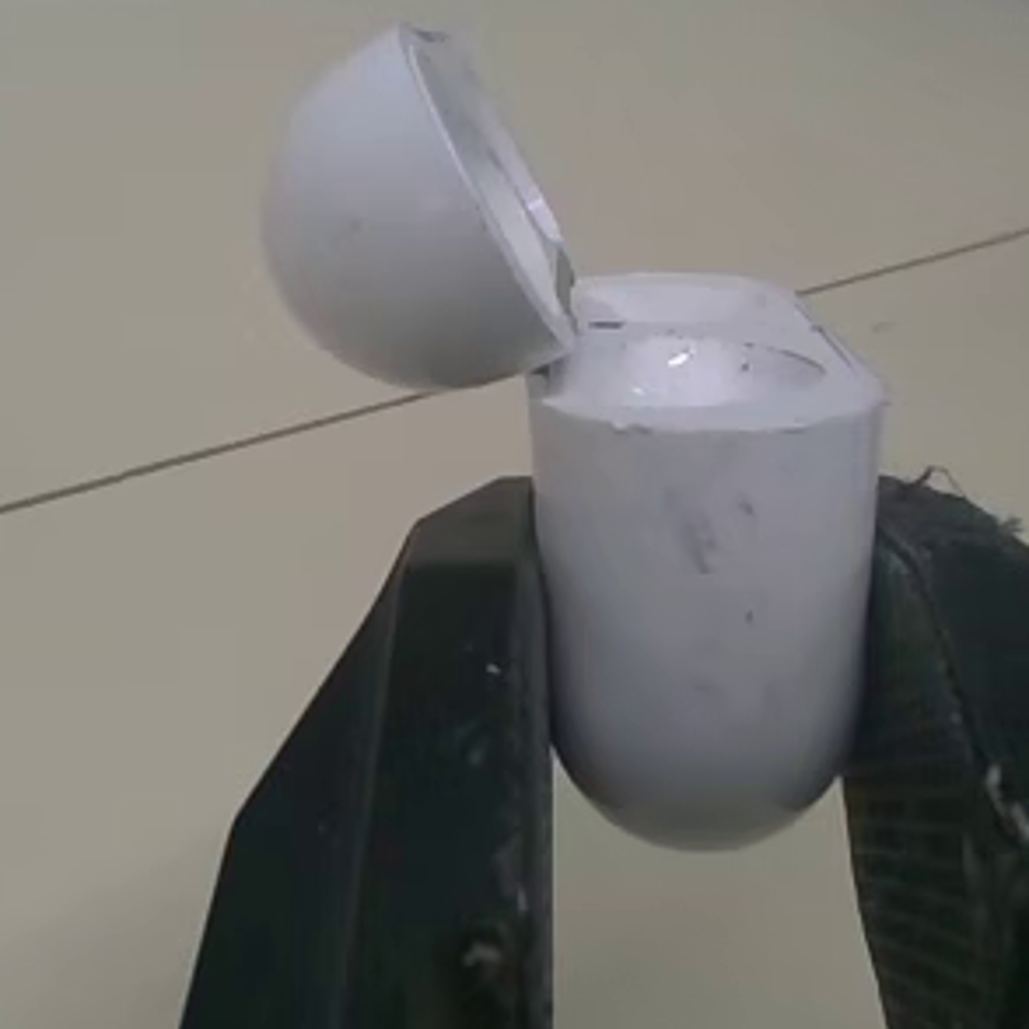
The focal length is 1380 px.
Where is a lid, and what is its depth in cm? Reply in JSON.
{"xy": [418, 264], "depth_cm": 7.4}
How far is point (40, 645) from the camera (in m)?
0.224
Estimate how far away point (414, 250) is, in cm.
7.4
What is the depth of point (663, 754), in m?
0.077
